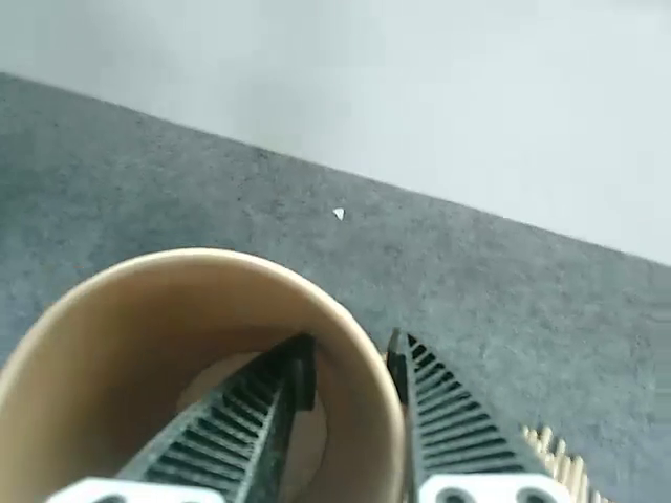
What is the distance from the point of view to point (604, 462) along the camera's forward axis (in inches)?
12.42

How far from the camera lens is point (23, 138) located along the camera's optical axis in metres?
0.410

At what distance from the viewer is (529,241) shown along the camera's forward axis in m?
0.407

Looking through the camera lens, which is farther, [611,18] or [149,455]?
[611,18]

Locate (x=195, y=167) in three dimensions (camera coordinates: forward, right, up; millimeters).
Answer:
(412, -133, 74)

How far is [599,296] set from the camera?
0.385 metres

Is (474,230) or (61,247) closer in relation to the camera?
(61,247)

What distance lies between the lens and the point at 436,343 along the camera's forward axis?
34.9cm

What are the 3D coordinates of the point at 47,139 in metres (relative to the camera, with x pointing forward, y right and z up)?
(0.412, -0.261, 0.098)

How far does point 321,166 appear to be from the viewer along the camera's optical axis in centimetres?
42.8

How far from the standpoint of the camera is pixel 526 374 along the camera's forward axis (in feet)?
1.126

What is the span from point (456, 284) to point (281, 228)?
0.149m

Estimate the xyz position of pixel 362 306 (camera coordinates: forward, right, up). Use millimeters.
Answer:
(359, 11, -41)

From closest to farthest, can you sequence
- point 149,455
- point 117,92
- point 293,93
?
point 149,455 → point 293,93 → point 117,92

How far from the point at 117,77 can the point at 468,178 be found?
12.69 inches

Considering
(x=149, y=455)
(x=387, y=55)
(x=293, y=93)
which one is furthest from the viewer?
(x=293, y=93)

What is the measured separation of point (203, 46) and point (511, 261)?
0.302 meters

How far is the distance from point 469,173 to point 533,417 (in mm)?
196

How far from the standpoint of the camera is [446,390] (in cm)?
10.2

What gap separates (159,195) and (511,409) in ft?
1.041

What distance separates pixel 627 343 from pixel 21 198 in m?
0.489

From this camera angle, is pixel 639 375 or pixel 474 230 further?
pixel 474 230

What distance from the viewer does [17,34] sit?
419mm
